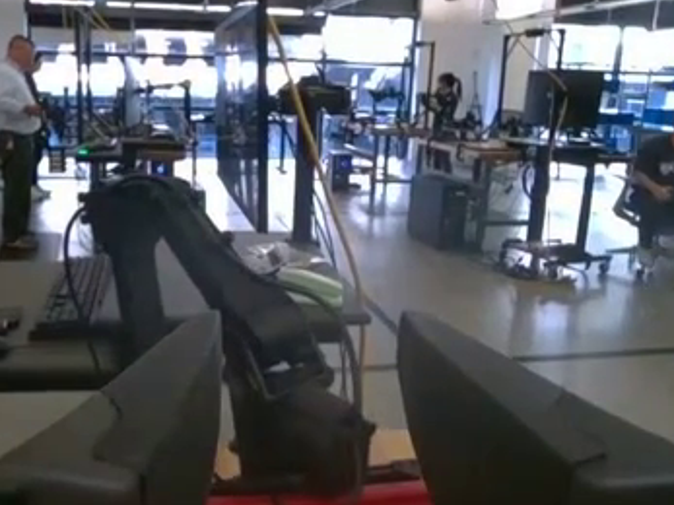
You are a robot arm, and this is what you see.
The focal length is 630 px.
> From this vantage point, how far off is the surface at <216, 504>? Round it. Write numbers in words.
forty-nine centimetres
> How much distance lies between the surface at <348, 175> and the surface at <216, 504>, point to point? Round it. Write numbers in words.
five hundred fifty-four centimetres
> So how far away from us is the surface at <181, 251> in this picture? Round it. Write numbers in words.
fifty-nine centimetres
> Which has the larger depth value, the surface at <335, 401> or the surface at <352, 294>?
the surface at <352, 294>
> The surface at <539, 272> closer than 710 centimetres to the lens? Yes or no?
yes
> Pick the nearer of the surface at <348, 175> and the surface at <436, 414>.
the surface at <436, 414>
